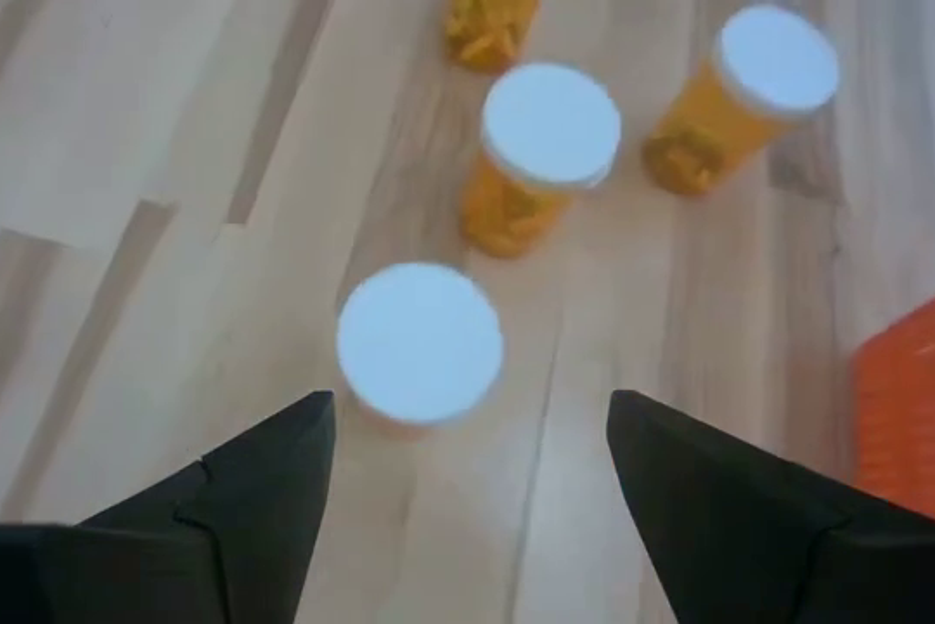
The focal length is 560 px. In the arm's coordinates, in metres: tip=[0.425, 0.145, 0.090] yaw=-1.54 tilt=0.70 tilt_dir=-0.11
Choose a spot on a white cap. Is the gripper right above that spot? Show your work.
White cap: pixel (419, 331)
Spot straight below the gripper: (442, 435)
Offset right in the image ≈ -0.006 m
Offset up in the image ≈ 0.027 m
Image right, in the arm's axes = (cos(yaw), sin(yaw)) = (cos(-1.54), sin(-1.54)) = (0.031, -1.000)
Image up, in the arm's axes = (-sin(yaw), cos(yaw)) = (1.000, 0.031)
Move = offset right * image right + offset up * image up = -0.006 * (0.031, -1.000) + 0.027 * (1.000, 0.031) = (0.027, 0.007) m
Target = tip + move = (0.425, 0.145) + (0.027, 0.007) = (0.452, 0.152) m
Distance to move = sqrt(0.027^2 + 0.007^2) = 0.028 m
Lined up (within 0.02 m)? 0.028 >= 0.02, so no
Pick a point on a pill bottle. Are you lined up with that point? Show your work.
Pill bottle: pixel (549, 139)
Spot straight below the gripper: (442, 435)
Offset right in the image ≈ 0.035 m
Offset up in the image ≈ 0.091 m
Image right, in the arm's axes = (cos(yaw), sin(yaw)) = (cos(-1.54), sin(-1.54)) = (0.031, -1.000)
Image up, in the arm's axes = (-sin(yaw), cos(yaw)) = (1.000, 0.031)
Move = offset right * image right + offset up * image up = 0.035 * (0.031, -1.000) + 0.091 * (1.000, 0.031) = (0.092, -0.032) m
Target = tip + move = (0.425, 0.145) + (0.092, -0.032) = (0.517, 0.113) m
Distance to move = sqrt(0.092^2 + (-0.032)^2) = 0.097 m
Lined up (within 0.02 m)? 0.097 >= 0.02, so no
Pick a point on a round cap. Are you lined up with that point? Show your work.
Round cap: pixel (776, 54)
Spot straight below the gripper: (442, 435)
Offset right in the image ≈ 0.121 m
Offset up in the image ≈ 0.134 m
Image right, in the arm's axes = (cos(yaw), sin(yaw)) = (cos(-1.54), sin(-1.54)) = (0.031, -1.000)
Image up, in the arm's axes = (-sin(yaw), cos(yaw)) = (1.000, 0.031)
Move = offset right * image right + offset up * image up = 0.121 * (0.031, -1.000) + 0.134 * (1.000, 0.031) = (0.138, -0.117) m
Target = tip + move = (0.425, 0.145) + (0.138, -0.117) = (0.563, 0.028) m
Distance to move = sqrt(0.138^2 + (-0.117)^2) = 0.181 m
Lined up (within 0.02 m)? 0.181 >= 0.02, so no
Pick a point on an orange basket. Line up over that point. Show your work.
Orange basket: pixel (911, 364)
Spot straight below the gripper: (442, 435)
Offset right in the image ≈ 0.177 m
Offset up in the image ≈ 0.031 m
Image right, in the arm's axes = (cos(yaw), sin(yaw)) = (cos(-1.54), sin(-1.54)) = (0.031, -1.000)
Image up, in the arm's axes = (-sin(yaw), cos(yaw)) = (1.000, 0.031)
Move = offset right * image right + offset up * image up = 0.177 * (0.031, -1.000) + 0.031 * (1.000, 0.031) = (0.036, -0.176) m
Target = tip + move = (0.425, 0.145) + (0.036, -0.176) = (0.461, -0.031) m
Distance to move = sqrt(0.036^2 + (-0.176)^2) = 0.180 m
Lined up before the move (within 0.02 m)? 0.180 >= 0.02, so no
